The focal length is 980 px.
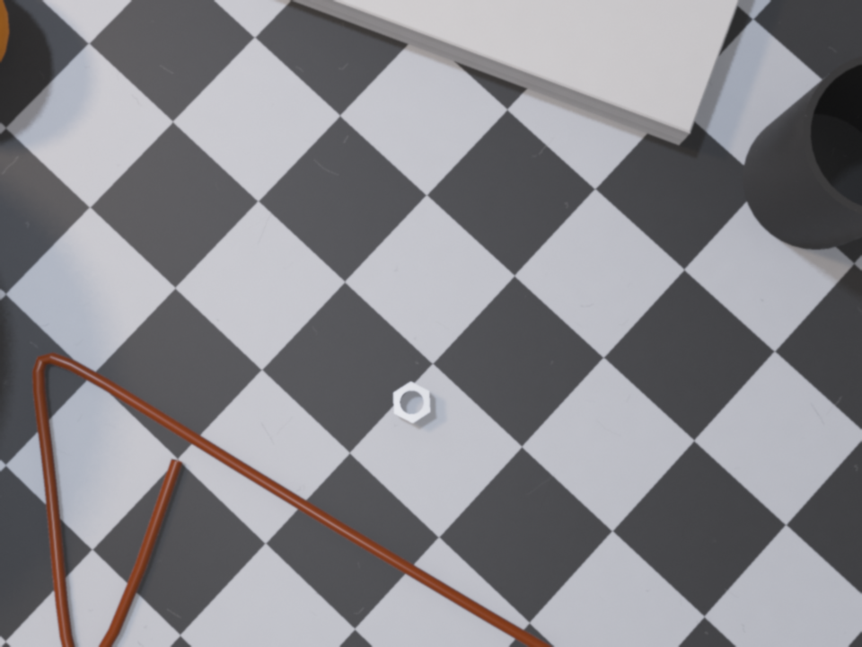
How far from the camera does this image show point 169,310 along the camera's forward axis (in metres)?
0.452

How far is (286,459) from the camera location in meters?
0.446

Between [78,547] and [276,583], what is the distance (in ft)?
0.299

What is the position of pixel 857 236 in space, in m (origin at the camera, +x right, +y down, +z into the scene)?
(0.183, -0.037, 0.421)

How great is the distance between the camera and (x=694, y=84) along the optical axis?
1.437ft

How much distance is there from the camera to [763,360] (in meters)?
0.449

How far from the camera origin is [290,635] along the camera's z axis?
17.32 inches

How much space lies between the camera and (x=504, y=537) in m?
0.443

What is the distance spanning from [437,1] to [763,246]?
7.36 inches

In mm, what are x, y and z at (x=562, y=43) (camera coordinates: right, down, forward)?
(59, -126, 440)

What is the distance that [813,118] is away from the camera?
45.4cm

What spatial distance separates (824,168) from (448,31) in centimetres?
18.4

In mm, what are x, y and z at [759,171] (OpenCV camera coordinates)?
(145, -67, 433)

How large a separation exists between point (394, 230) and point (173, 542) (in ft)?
0.571

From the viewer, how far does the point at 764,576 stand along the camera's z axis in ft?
1.447

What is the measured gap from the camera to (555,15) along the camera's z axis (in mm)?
441

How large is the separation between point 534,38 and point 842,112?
5.71 inches

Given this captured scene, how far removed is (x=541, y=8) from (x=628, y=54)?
44mm
